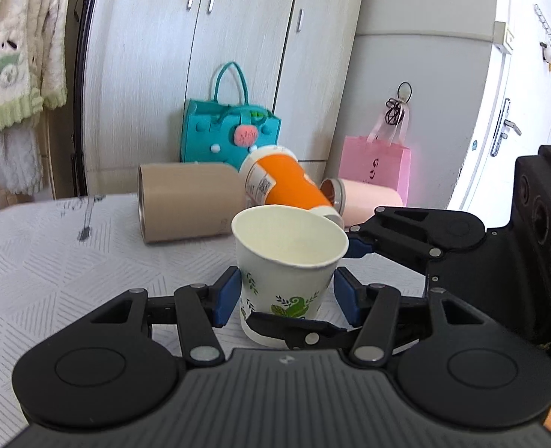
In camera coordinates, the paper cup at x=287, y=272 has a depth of 13.9 centimeters.
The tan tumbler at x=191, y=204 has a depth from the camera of 25.0 centimeters.
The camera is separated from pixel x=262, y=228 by 17.7 centimeters.
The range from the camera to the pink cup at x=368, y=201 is 35.2 centimeters.
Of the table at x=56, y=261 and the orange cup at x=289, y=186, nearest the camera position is the table.
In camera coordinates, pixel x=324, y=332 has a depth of 13.0 centimeters.
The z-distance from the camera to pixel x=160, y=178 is 23.6 centimeters.
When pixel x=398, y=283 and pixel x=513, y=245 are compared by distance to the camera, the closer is pixel x=513, y=245.
